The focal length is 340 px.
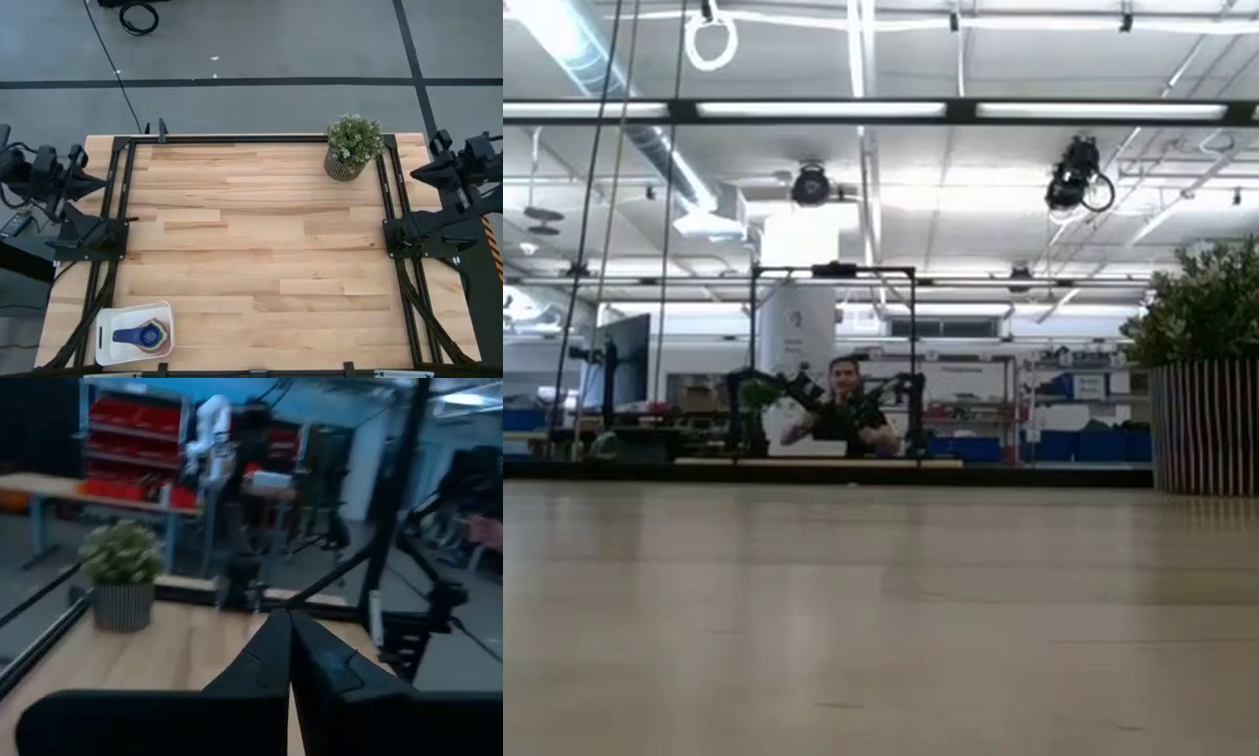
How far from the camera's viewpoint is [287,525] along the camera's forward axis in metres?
3.627

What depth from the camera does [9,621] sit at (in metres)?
2.163

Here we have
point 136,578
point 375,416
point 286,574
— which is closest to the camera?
point 136,578

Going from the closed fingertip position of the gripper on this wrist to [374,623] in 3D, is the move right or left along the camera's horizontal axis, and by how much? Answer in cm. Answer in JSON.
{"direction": "right", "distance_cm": 31.5}

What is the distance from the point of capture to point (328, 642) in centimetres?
8.1

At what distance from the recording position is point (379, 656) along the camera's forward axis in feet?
2.628

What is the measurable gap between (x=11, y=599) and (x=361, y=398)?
4.301 m

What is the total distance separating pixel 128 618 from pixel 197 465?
214.9cm

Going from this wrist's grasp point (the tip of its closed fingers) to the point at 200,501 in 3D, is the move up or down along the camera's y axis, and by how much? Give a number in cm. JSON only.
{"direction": "up", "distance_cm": 54.6}

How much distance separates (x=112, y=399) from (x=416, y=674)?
400.1cm

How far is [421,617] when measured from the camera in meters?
1.001

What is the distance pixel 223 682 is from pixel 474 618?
4.008m

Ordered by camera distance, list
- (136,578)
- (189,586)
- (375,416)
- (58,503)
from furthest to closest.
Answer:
(375,416) → (58,503) → (189,586) → (136,578)

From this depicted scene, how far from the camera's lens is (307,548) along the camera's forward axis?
418.2cm

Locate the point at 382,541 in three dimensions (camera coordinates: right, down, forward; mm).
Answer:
(350, -68, 890)

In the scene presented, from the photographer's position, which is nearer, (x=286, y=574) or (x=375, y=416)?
(x=286, y=574)

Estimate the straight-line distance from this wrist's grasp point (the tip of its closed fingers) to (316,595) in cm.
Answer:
98.8

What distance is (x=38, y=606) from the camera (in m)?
2.385

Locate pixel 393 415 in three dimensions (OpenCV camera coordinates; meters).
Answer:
(1.827, -1.949, 4.293)

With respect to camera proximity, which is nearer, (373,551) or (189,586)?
(373,551)

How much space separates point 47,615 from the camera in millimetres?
2289

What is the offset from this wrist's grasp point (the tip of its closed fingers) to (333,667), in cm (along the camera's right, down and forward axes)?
(0.3, 0.0, -4.1)

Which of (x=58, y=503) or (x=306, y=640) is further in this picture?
(x=58, y=503)

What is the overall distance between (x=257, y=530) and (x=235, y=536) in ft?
8.329

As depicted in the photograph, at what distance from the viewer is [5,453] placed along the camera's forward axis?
383.2cm

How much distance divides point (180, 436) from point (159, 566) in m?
3.421

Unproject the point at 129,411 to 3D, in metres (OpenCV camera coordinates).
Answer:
(-1.337, -1.694, 3.758)
